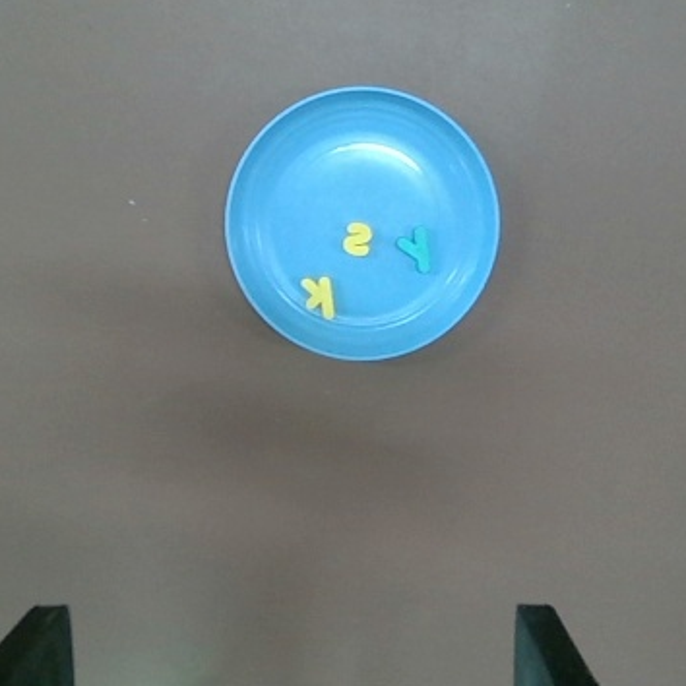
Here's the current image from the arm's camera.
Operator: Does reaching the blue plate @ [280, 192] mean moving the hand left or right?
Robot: left
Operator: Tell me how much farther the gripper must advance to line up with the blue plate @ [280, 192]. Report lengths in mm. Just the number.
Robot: 402
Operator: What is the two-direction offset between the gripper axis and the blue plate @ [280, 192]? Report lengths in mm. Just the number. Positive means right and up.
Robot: (-37, 134)
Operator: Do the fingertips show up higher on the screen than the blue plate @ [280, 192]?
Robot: no
